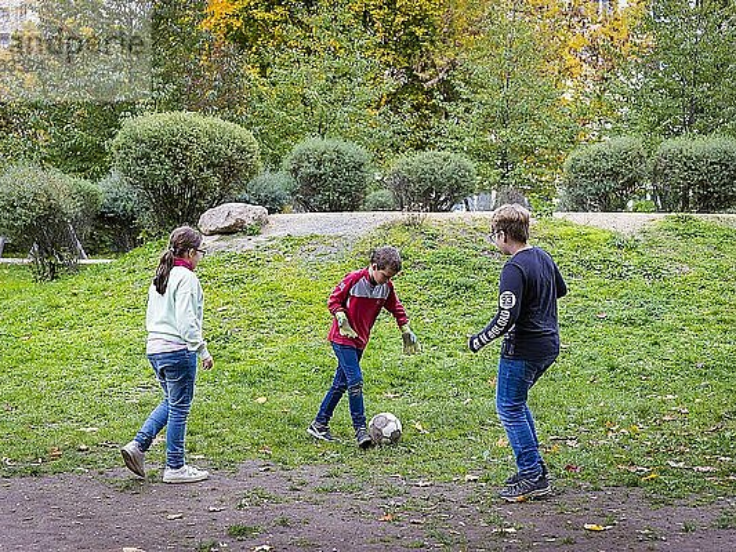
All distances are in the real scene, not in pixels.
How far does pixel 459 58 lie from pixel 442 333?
18049 mm

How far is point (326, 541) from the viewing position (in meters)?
5.12

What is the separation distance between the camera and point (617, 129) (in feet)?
72.9

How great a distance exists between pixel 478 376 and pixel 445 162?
8320 mm

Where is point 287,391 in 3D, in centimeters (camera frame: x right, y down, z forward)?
(-74, 107, 960)

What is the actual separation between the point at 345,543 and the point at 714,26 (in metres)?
18.3

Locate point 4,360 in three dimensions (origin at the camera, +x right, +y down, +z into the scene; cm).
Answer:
(-400, 94, 1141)

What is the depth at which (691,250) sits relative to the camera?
49.1 ft

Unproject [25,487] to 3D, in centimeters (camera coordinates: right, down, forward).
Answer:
(-207, 128, 626)

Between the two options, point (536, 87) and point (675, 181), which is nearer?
point (675, 181)

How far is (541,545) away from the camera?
5.00 metres

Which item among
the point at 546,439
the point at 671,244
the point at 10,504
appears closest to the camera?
the point at 10,504

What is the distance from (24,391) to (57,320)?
149 inches

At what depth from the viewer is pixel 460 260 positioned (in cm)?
1458

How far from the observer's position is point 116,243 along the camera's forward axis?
20763mm

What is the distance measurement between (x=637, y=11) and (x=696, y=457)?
21.4 metres

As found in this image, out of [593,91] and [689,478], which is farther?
[593,91]

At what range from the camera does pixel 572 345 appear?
37.0ft

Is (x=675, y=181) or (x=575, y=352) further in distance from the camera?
(x=675, y=181)

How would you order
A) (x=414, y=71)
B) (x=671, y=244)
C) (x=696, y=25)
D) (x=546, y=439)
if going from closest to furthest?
(x=546, y=439)
(x=671, y=244)
(x=696, y=25)
(x=414, y=71)

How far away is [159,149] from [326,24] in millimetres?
11422

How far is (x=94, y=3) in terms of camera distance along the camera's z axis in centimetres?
2526

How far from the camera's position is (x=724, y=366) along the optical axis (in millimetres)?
10098
